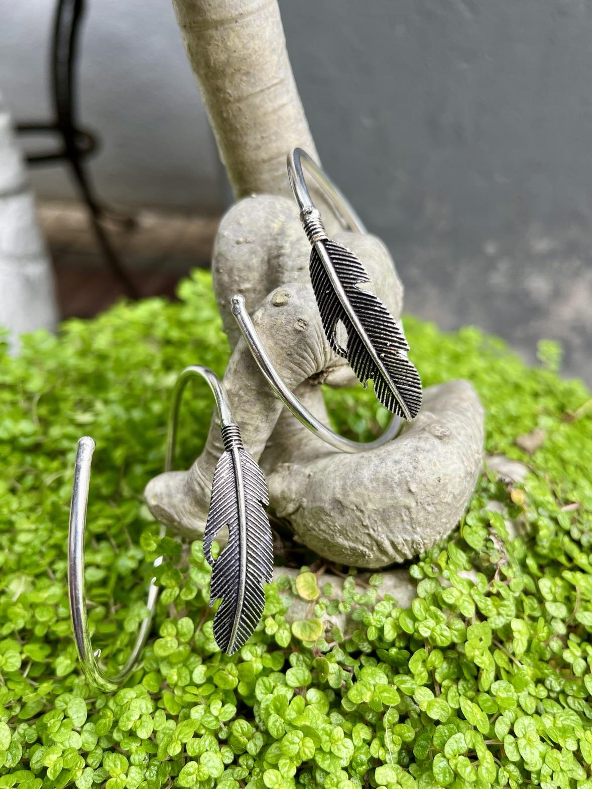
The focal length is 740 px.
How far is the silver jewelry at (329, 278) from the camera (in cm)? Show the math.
Edge pixels: (287, 157), (392, 440)
Real size ≈ 5.9 cm
Size in pixels = √((392 − 287)² + (440 − 157)²) = 302 px
Distance from the camera = focal length × real size ÷ size in pixels = 740 × 5.9 ÷ 302 = 14.5 cm
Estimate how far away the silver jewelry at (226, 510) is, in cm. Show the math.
Edge pixels: (201, 366), (228, 655)
Real size ≈ 5.6 cm
Size in pixels = √((228 − 201)² + (655 − 366)²) = 290 px
Distance from the camera = focal length × real size ÷ size in pixels = 740 × 5.6 ÷ 290 = 14.3 cm
